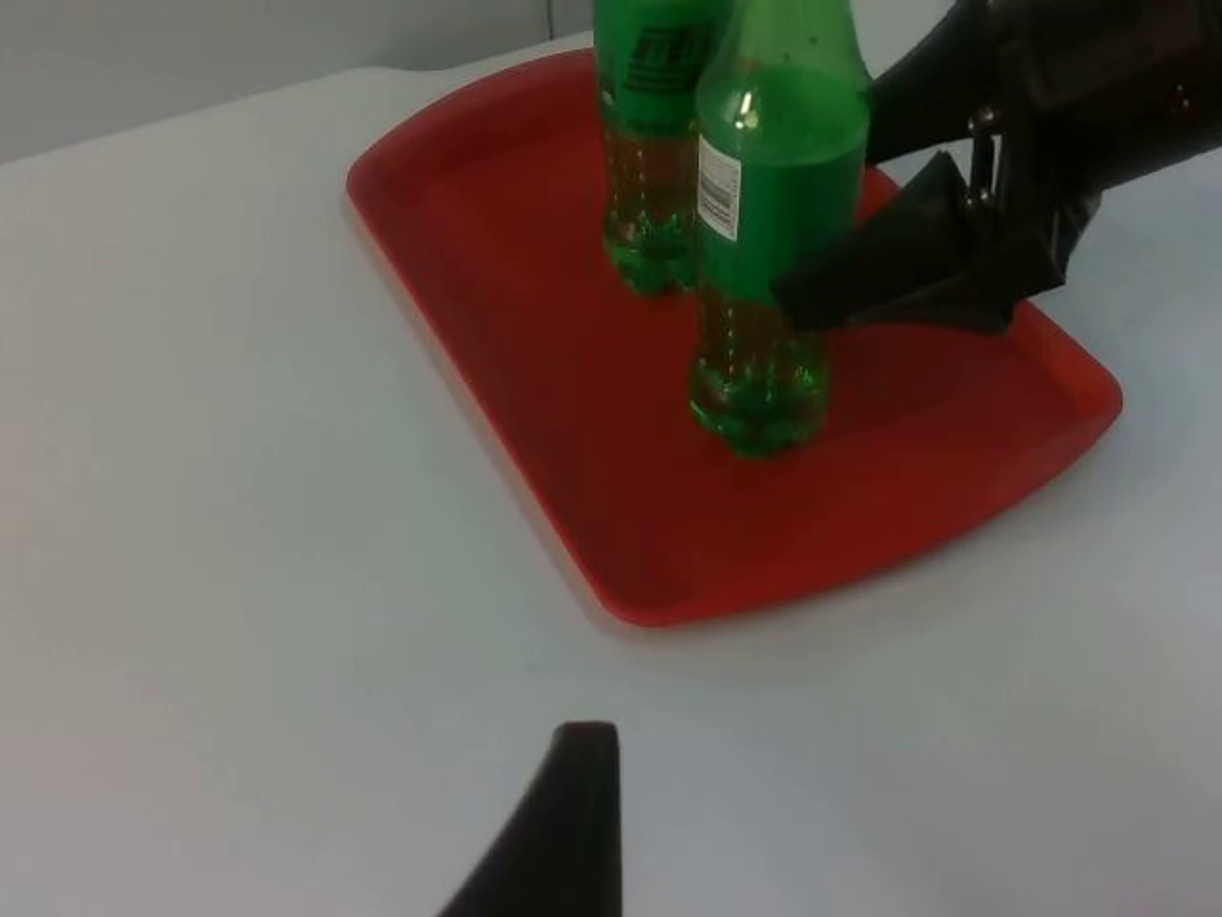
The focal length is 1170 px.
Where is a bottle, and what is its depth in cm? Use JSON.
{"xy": [783, 104], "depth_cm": 39.3}
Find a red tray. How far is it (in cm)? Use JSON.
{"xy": [478, 199], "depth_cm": 63.8}
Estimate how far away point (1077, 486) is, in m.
0.502
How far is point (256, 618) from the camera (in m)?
0.468
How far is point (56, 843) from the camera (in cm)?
41.0
